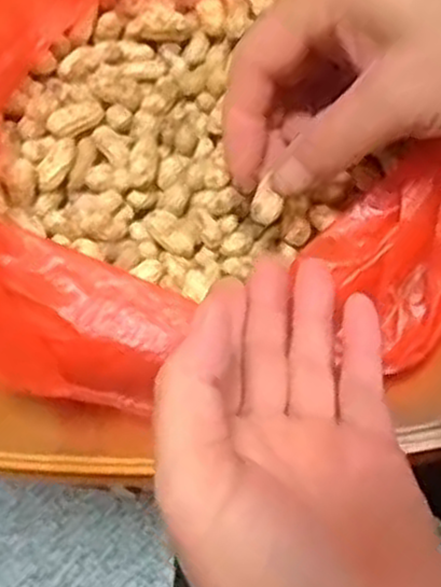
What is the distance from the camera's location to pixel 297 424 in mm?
305

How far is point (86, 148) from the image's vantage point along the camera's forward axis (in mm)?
393

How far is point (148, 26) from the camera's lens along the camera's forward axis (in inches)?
16.18

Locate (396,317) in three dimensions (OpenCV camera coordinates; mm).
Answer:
(79, 11, 371)

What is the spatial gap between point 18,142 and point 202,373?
0.186 metres

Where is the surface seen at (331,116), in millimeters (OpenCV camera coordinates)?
(42, -67, 317)

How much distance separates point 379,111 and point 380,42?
0.024m

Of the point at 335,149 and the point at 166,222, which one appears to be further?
the point at 166,222

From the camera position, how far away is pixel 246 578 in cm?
22.3

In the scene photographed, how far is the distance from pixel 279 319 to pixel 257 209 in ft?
0.153

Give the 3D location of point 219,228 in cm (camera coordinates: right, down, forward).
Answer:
(0.0, -3.0, 39.2)

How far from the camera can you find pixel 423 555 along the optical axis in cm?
25.3

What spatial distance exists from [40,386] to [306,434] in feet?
0.373

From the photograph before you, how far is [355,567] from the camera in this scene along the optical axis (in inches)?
9.36

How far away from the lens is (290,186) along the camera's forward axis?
34.0 cm

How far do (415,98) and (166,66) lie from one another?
16.9cm

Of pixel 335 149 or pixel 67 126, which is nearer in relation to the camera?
pixel 335 149

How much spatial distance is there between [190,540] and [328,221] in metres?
0.183

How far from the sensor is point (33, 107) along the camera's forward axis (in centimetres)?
38.7

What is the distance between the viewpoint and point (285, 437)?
0.298m
